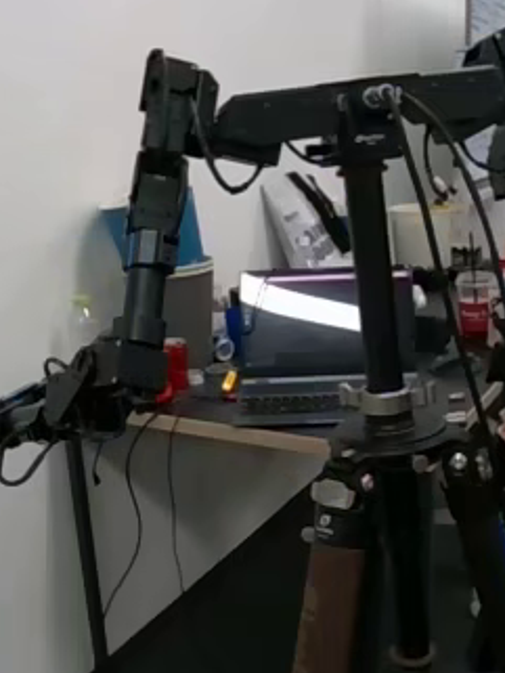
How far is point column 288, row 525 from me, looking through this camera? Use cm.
247.9
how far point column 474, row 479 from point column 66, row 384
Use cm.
33.7
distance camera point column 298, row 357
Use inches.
65.0
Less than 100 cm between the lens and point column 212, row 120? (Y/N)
Y.
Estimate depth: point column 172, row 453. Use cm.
202.3
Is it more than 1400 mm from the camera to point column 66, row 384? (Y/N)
N.
